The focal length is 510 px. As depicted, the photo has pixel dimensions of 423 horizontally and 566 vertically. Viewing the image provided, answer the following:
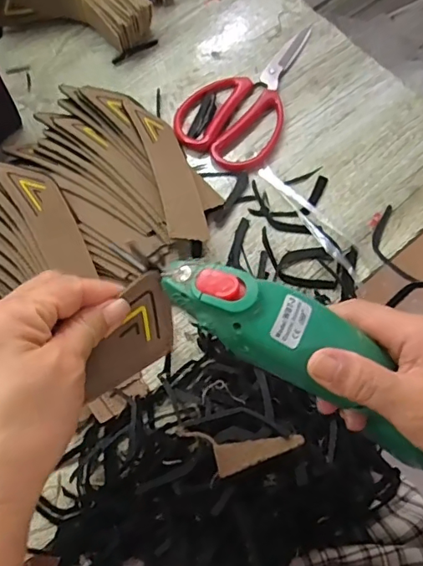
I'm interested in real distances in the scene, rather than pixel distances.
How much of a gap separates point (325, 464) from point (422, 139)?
31.6 centimetres

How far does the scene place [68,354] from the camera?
239 mm

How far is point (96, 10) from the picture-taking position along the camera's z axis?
1.664 feet

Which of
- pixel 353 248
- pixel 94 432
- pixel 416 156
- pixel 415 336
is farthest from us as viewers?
pixel 416 156

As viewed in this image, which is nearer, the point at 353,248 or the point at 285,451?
the point at 285,451

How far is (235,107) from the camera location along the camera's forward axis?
0.506 m

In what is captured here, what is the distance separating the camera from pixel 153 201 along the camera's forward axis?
0.439 metres

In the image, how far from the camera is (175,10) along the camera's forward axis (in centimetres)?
56.5

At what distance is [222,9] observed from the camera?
1.831 feet

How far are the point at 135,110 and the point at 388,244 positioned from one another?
10.25 inches

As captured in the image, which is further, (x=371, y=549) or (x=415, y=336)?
(x=371, y=549)

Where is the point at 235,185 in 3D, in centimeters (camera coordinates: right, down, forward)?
(2.2, -9.0, 47.2)

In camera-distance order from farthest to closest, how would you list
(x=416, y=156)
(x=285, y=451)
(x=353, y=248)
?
(x=416, y=156)
(x=353, y=248)
(x=285, y=451)

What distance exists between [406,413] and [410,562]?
0.184m

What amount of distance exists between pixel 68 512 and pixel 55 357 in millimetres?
193

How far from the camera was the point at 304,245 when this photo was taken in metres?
0.449

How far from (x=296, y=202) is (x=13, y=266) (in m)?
0.243

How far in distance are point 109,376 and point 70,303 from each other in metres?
0.047

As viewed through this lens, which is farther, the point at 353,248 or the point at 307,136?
the point at 307,136

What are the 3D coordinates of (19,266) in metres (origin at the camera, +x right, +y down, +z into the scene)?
(-0.145, -0.012, 0.390)

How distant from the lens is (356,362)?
24.8 centimetres

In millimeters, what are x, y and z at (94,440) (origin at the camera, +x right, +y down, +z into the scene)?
(-88, 118, 383)

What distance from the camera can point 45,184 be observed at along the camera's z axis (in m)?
0.422
